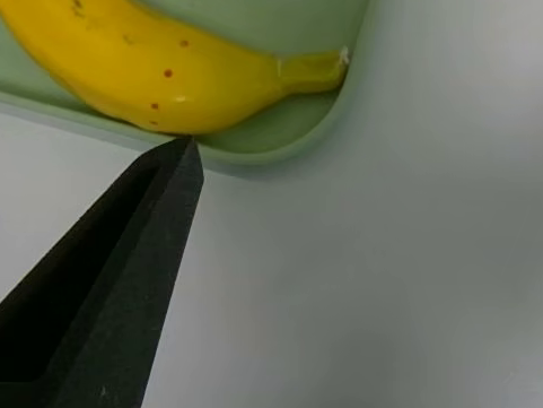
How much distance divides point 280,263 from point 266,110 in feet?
0.163

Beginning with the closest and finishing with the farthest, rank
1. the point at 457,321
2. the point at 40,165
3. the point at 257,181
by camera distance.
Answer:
the point at 457,321 → the point at 257,181 → the point at 40,165

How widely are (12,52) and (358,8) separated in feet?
0.389

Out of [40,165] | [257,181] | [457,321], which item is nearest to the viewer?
[457,321]

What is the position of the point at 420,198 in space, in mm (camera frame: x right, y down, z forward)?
(47, -2, 228)

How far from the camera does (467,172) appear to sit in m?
0.224

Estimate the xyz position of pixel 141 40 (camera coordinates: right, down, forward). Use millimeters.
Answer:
(-36, -47, 220)

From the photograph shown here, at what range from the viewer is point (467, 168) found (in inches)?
8.84

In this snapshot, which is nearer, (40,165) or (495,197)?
(495,197)

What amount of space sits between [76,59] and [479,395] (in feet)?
0.506

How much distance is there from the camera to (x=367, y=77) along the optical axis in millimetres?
236

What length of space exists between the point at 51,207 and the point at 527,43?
0.542ft

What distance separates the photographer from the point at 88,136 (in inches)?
10.24

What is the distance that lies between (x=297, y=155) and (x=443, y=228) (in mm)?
53

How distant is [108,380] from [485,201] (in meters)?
0.159

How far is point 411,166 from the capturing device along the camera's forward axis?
0.754 ft

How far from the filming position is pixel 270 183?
241mm

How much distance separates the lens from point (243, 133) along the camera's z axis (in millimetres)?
244

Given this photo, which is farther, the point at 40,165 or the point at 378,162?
the point at 40,165

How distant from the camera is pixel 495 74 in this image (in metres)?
0.225

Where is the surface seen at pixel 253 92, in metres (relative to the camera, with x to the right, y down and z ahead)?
(-0.004, -0.034, 0.225)

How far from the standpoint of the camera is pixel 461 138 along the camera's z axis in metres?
0.226

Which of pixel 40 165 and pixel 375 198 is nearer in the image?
pixel 375 198
